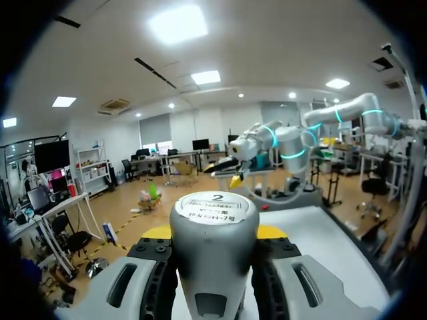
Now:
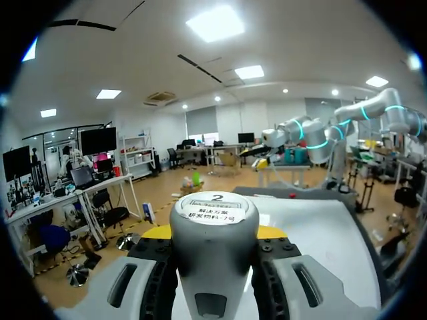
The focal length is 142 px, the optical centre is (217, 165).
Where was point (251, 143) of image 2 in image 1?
[206, 149]
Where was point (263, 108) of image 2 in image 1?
[217, 113]
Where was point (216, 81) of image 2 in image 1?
[171, 86]
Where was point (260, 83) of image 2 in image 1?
[216, 88]
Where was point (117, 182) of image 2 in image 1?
[74, 202]
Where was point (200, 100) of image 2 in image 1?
[154, 107]
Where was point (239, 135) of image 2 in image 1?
[194, 141]
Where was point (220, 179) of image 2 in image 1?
[177, 189]
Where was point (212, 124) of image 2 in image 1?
[166, 132]
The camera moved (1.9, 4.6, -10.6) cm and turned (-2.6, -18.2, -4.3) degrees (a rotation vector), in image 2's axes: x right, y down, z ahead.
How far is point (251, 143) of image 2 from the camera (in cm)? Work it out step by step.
Same point in image 1: (206, 149)
Lens distortion: small
Without the rotation = (206, 149) rotated by (2.6, 18.2, 4.3) degrees = (253, 143)
Shift in x = 253 − 251 = 2 px, too small to triangulate
Depth ≈ 491.1 cm
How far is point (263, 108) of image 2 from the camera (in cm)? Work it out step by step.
Same point in image 1: (217, 113)
Lens distortion: too large to triangulate
Depth ≈ 469.3 cm
